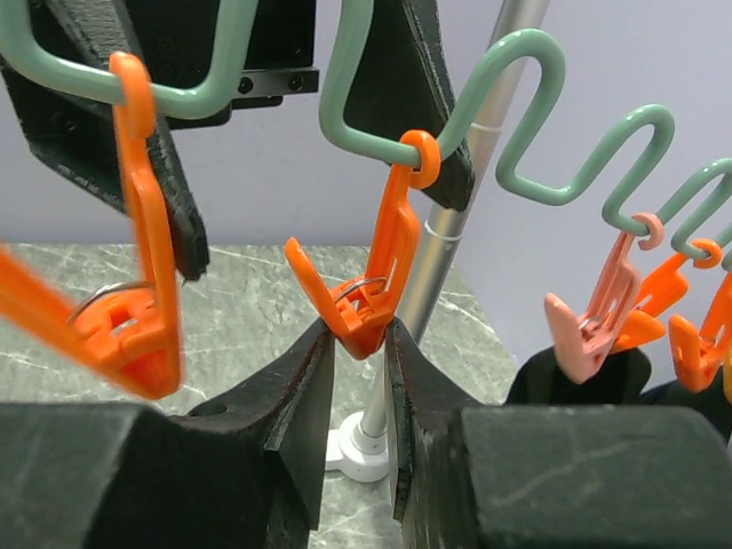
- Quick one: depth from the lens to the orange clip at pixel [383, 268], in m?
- 0.120 meters from the camera.
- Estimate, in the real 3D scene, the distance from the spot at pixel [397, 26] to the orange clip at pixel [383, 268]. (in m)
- Straight line: 0.070 meters.
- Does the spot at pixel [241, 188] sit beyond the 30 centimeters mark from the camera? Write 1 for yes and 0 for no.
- 1
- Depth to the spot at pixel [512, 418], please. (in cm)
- Roughly 3.3 centimeters from the viewpoint.
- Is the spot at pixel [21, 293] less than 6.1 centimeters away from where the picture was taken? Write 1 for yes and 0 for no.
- 0
